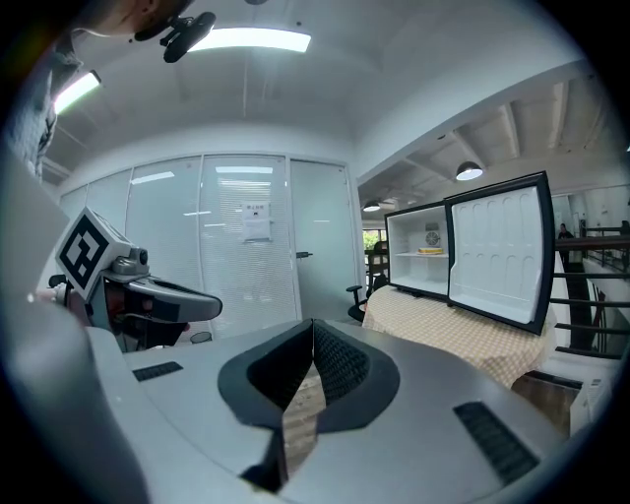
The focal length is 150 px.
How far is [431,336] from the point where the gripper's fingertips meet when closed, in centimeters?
52.5

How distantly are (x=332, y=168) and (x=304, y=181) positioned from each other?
521 millimetres

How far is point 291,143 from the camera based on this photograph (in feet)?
5.93

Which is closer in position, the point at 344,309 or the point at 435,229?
the point at 435,229

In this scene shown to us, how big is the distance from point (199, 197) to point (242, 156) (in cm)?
73.1

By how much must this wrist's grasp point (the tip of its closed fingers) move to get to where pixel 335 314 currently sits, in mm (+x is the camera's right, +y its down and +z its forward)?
(295, 862, 1904)

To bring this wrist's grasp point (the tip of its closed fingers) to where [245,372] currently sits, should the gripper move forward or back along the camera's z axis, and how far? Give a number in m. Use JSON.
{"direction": "back", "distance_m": 0.060}

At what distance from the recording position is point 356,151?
213.1cm

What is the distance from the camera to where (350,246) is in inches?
83.76

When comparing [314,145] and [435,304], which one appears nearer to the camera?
[435,304]

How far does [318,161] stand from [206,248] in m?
1.84

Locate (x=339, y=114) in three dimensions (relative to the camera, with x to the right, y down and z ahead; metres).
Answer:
(0.433, -2.429, 2.106)

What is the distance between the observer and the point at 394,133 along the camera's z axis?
139.5 cm

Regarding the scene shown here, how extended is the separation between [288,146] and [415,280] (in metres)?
2.13

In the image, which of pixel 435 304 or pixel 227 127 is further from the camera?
pixel 227 127

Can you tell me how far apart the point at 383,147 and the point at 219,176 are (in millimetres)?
2078

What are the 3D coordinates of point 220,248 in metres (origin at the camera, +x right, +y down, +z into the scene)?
(-1.043, -0.019, 1.498)

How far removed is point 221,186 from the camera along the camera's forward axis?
4.912ft

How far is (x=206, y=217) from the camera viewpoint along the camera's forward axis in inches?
56.58

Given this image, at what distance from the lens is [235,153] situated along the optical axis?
152.0 cm

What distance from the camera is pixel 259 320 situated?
162.6cm

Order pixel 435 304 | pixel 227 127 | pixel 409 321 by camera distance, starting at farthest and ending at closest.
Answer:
pixel 227 127 → pixel 435 304 → pixel 409 321

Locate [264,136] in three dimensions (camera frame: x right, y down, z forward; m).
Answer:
(-0.683, -1.540, 1.670)

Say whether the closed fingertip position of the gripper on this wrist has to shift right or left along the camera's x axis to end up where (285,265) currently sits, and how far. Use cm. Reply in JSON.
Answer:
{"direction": "left", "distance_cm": 34.0}

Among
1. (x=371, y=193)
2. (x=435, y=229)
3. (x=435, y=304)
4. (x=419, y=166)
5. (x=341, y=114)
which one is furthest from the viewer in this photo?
(x=371, y=193)

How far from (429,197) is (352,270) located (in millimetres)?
2723

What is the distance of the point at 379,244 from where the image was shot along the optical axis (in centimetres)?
171.7
